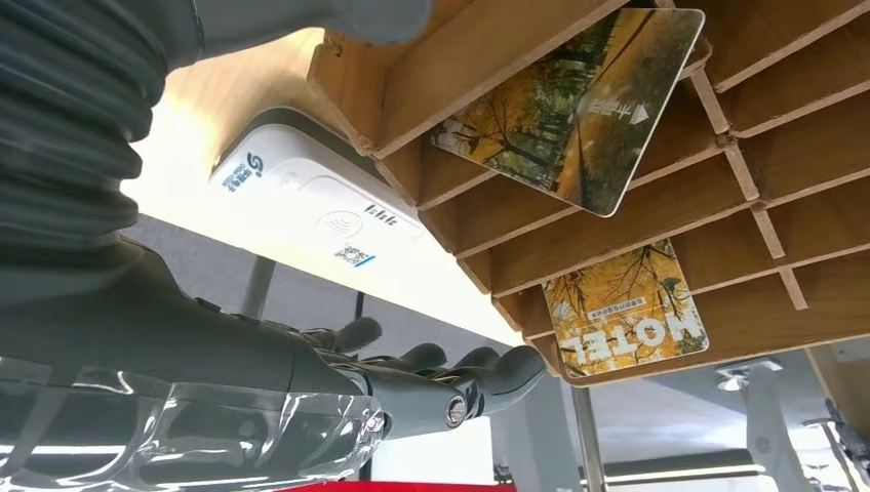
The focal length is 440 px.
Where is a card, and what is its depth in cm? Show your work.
Location: (624, 312)
Edges: (557, 337), (689, 293)
Size in the image = sqrt((689 - 557)**2 + (337 - 293)**2) = 139 px
True size ~ 5.3 cm
Distance from the camera = focal length * true size / size in the image = 440 * 5.3 / 139 = 16.8 cm
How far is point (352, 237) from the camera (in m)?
0.295
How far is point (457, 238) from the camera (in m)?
0.184
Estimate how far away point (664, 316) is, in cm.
16.5
